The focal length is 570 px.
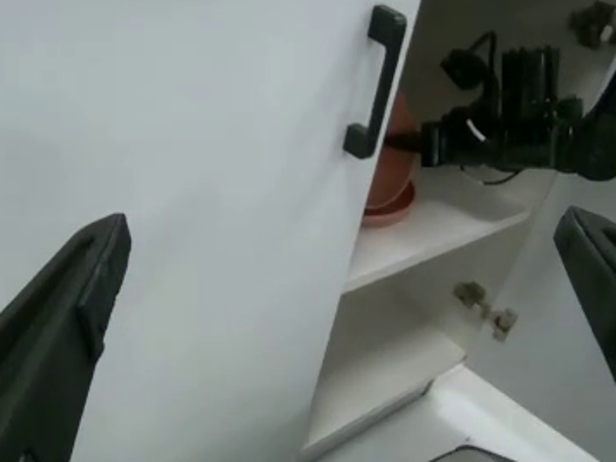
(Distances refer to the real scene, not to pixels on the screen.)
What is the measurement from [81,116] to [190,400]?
0.809 feet

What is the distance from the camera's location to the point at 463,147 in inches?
24.56

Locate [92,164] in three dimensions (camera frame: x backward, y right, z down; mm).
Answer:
(-265, -100, -30)

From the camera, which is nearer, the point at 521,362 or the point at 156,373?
the point at 156,373

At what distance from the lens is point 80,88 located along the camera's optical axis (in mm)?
243

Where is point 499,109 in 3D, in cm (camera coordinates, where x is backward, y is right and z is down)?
(-60.2, 20.1, -12.7)

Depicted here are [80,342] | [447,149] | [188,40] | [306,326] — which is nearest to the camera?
[80,342]

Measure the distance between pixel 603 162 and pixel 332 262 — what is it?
0.305 m

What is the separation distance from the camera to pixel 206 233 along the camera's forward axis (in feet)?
1.097

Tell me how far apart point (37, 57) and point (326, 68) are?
0.502 feet

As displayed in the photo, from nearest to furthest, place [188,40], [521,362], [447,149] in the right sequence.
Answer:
1. [188,40]
2. [447,149]
3. [521,362]

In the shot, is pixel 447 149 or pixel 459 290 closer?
pixel 447 149

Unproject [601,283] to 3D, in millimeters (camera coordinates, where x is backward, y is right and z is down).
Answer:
(-111, 58, 11)

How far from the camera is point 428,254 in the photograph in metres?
0.627

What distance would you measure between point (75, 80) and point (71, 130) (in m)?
0.022

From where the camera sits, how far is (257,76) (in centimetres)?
29.6

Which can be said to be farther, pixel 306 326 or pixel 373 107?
pixel 306 326

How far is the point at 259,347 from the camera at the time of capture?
1.426 feet

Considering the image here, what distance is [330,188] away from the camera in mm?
381

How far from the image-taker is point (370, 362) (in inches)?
32.81

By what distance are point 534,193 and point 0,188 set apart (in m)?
0.665

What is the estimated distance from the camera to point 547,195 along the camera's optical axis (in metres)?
0.740

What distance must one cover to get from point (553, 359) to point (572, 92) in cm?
36.9
